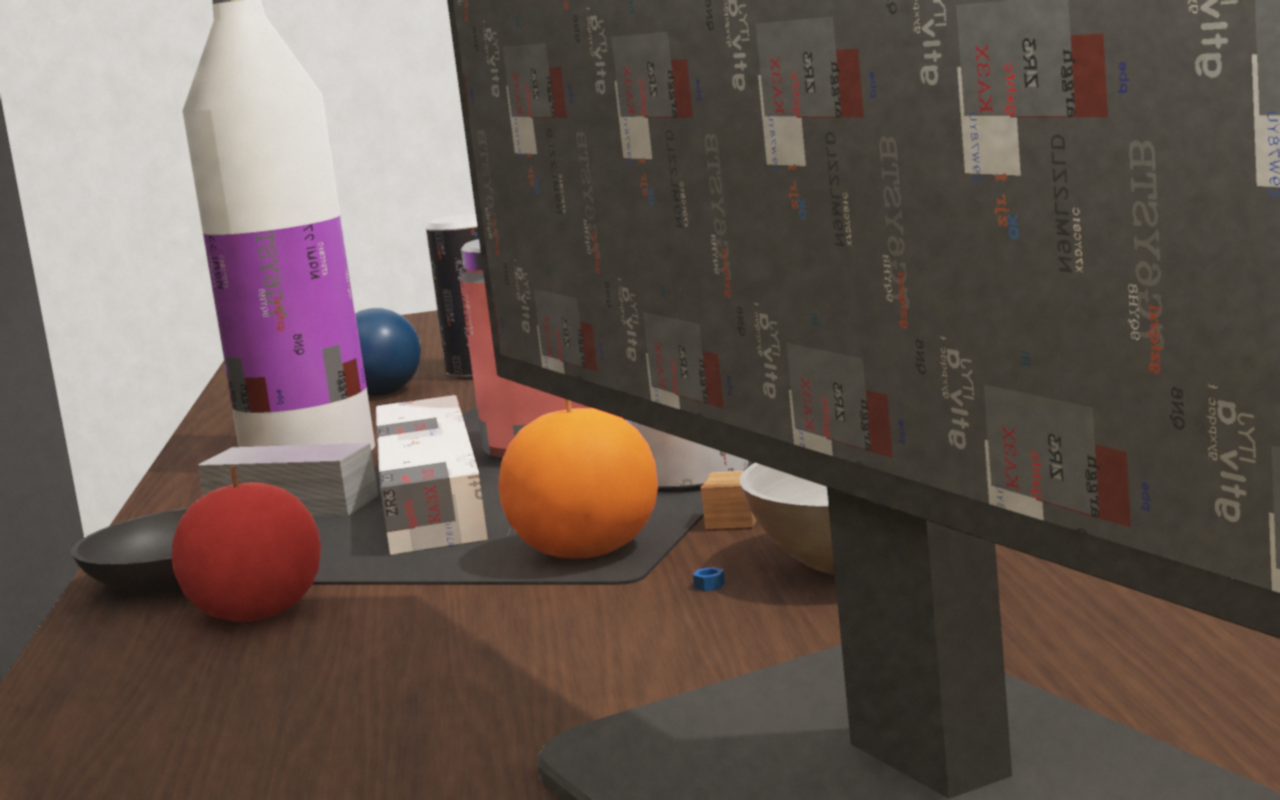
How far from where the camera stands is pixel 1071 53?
41.8 cm

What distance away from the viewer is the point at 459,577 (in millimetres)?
859

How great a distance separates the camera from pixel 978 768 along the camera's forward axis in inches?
21.81

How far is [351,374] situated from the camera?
1.135 metres

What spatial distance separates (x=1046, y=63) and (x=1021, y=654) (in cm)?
32.0

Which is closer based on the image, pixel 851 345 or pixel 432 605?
pixel 851 345

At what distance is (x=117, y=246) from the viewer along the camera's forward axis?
446.7 cm

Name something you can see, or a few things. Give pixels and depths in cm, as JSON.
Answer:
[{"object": "block", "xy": [301, 473], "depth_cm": 99.9}, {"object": "nut", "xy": [709, 579], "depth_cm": 80.1}]

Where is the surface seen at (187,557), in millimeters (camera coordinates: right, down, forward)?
(-209, 73, 809)

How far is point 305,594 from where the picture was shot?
86.6cm

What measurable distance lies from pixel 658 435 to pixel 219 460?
0.869 ft

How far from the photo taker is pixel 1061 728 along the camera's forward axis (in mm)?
592

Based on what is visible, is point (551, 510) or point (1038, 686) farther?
point (551, 510)

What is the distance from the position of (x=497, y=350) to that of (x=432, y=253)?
22.15 inches

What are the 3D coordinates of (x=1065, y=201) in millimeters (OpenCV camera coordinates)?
(104, -49, 431)

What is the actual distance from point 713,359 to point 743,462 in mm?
370

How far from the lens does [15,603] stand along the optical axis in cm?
147.3
